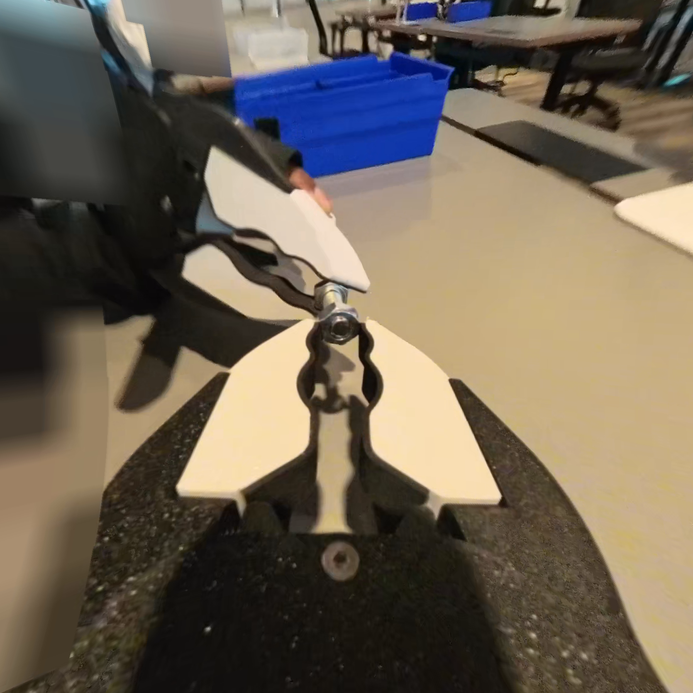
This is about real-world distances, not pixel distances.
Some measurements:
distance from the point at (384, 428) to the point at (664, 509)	18.2 cm
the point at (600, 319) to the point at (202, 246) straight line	28.6 cm
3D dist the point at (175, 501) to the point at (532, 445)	19.2 cm
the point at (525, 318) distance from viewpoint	25.2 cm
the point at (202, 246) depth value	15.9 cm
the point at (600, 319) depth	24.6 cm
